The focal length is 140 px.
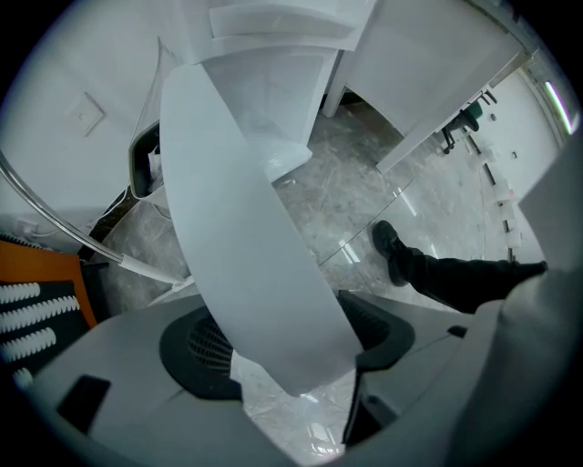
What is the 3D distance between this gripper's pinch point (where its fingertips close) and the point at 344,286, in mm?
396

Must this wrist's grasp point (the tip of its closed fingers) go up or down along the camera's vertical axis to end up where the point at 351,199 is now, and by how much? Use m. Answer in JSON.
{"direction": "up", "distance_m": 0.178}

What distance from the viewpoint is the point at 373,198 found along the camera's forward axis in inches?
20.90

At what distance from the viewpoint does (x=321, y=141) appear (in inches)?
21.70

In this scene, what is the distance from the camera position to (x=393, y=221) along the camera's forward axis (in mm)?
526

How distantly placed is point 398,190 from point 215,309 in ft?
2.607

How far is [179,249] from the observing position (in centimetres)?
38.7

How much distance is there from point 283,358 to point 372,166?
73.9cm

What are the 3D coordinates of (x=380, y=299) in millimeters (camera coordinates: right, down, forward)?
(45, 36, 60)

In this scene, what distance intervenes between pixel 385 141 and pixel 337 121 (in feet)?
1.034

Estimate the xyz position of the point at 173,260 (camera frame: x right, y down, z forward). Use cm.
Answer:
(-41.0, 10.2, 37.7)

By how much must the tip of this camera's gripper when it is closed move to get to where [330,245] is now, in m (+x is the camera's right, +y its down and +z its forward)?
(0.119, -0.001, 0.352)

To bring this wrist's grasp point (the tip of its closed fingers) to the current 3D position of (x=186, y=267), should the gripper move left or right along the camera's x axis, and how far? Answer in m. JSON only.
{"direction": "left", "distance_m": 0.364}

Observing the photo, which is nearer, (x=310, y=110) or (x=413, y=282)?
(x=310, y=110)

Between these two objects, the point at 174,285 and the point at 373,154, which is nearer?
the point at 174,285

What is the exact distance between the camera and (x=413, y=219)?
55.0cm

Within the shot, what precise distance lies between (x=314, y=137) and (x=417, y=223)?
65.6cm

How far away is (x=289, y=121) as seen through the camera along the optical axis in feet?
1.239

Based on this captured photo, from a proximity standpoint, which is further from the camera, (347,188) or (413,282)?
(347,188)

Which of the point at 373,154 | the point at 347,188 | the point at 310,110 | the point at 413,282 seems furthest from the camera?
the point at 373,154

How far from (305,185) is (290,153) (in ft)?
0.416

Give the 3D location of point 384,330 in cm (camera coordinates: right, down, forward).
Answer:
(3.8, 4.2, 4.4)

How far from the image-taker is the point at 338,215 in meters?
0.489

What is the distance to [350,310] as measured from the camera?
66mm

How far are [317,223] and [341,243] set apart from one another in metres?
0.111

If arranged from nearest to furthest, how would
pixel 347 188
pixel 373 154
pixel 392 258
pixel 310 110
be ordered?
pixel 310 110
pixel 392 258
pixel 347 188
pixel 373 154

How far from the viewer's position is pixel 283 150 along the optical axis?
16.79 inches
